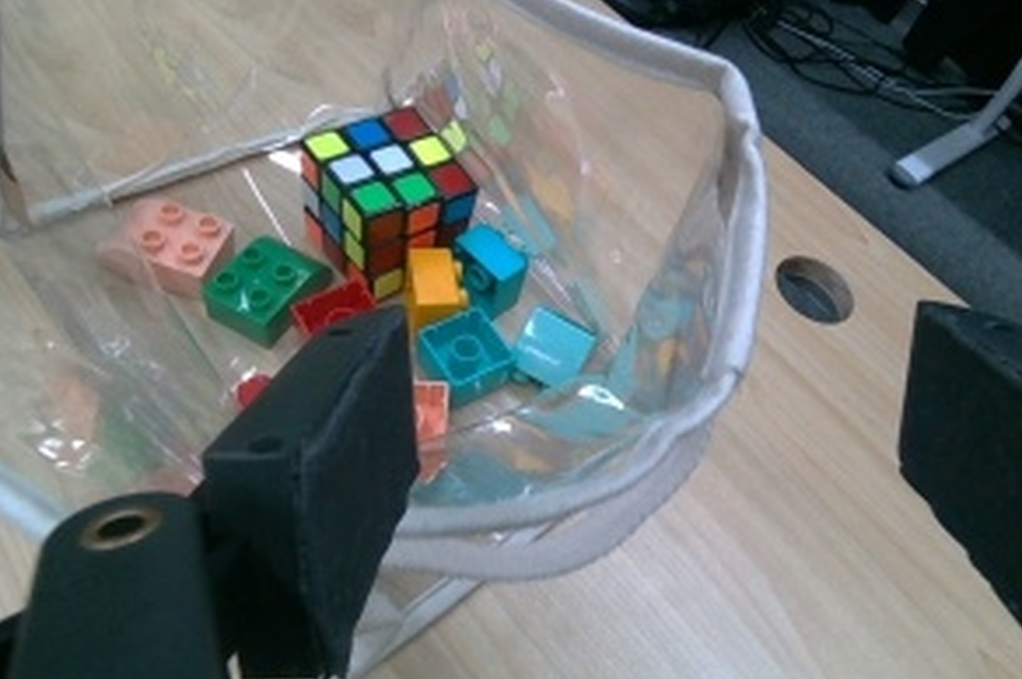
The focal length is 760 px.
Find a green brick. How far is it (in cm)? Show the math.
Position in the image: (264, 285)
Edge pixels: (227, 327), (296, 252)
Span in pixels = sqrt((296 - 227)**2 + (327 - 252)**2) = 102 px
Actual span ~ 4.2 cm
Depth = focal length * actual span / span in pixels = 760 * 4.2 / 102 = 31.3 cm
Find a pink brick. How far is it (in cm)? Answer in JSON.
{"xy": [169, 243], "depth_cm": 32.0}
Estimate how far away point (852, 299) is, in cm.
44.9
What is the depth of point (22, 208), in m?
0.322
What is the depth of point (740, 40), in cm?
184.7
